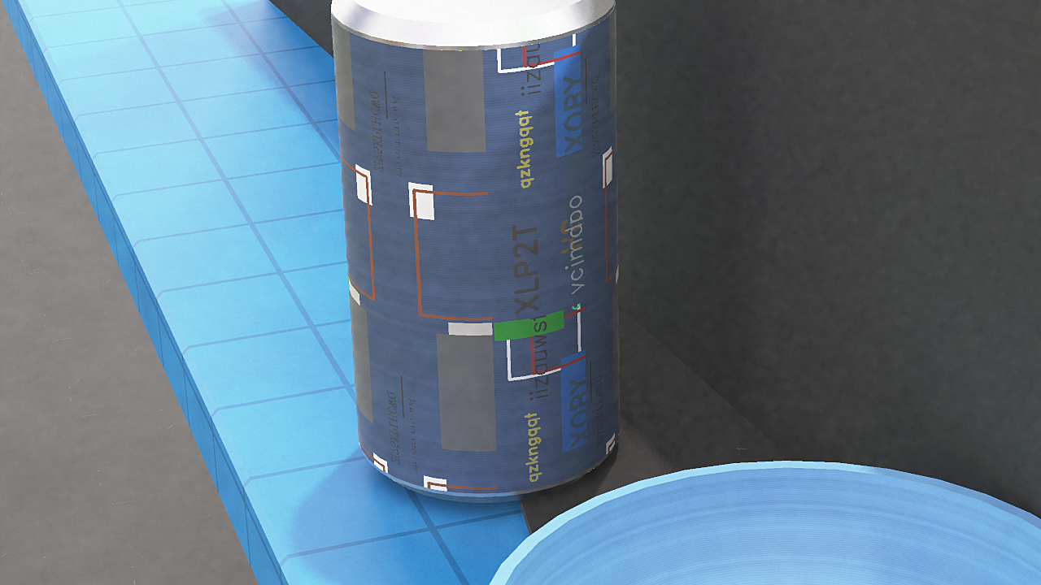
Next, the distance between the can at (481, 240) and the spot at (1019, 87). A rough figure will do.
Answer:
About 13 cm.
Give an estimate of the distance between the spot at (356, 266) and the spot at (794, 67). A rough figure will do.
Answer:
They're about 11 cm apart.
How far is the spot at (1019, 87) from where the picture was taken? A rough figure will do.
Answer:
Looks like 45 cm.
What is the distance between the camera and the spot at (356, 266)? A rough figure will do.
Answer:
I'd estimate 55 cm.
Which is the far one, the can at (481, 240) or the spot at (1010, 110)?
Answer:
I'd go with the can at (481, 240).
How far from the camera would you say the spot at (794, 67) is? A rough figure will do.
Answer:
53 cm.
